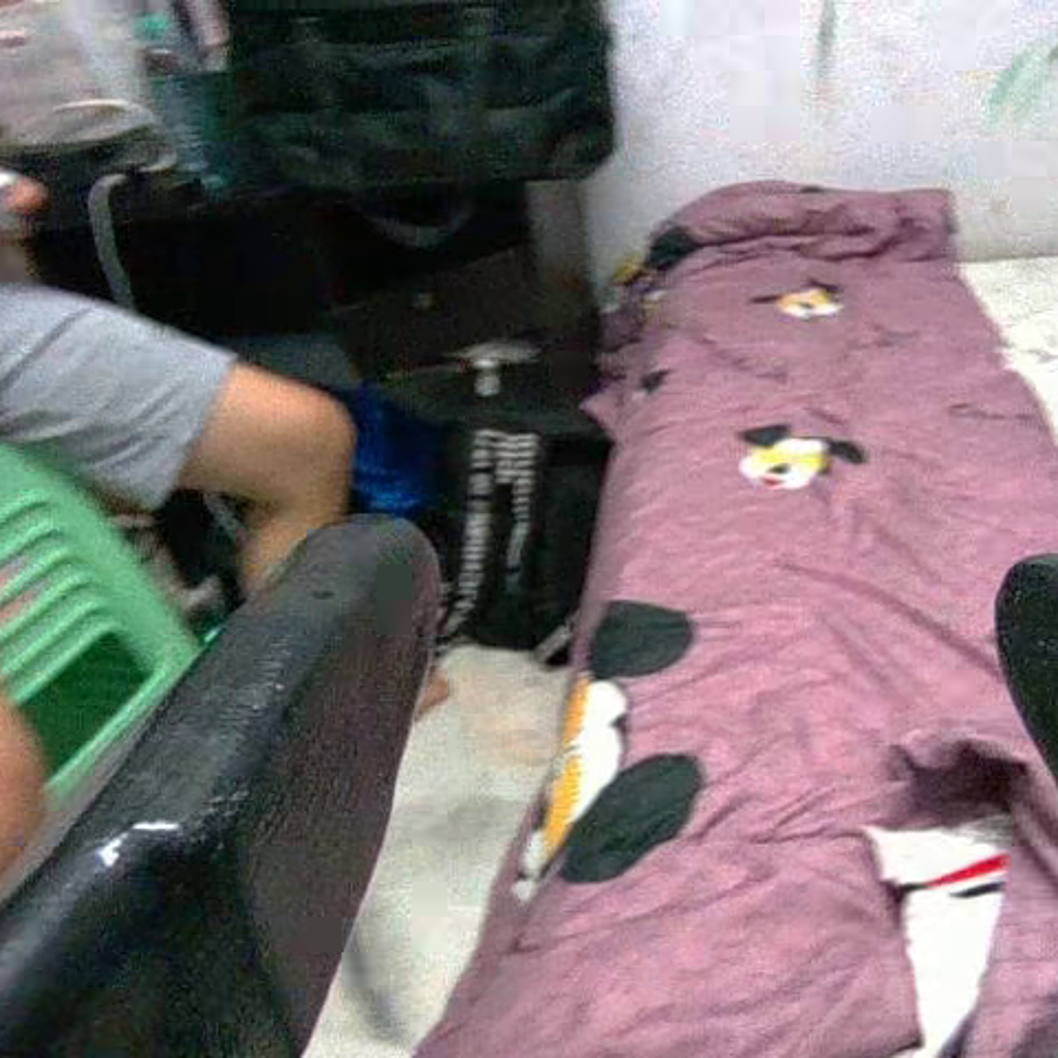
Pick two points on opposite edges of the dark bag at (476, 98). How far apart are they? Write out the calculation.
True span: about 44.3 cm
Endpoints: (239, 98), (609, 98)
Apparent span = 609 - 239 = 370 px
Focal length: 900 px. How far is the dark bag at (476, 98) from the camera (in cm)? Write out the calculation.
Distance from the camera = focal length * true span / apparent span = 900 * 44.3 / 370 = 107.8 cm
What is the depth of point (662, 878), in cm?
48.4
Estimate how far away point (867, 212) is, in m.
1.374
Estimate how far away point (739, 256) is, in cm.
139.8
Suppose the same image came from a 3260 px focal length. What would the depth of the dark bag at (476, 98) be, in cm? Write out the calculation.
Distance from the camera = focal length * true span / apparent span = 3260 * 44.3 / 370 = 390.3 cm
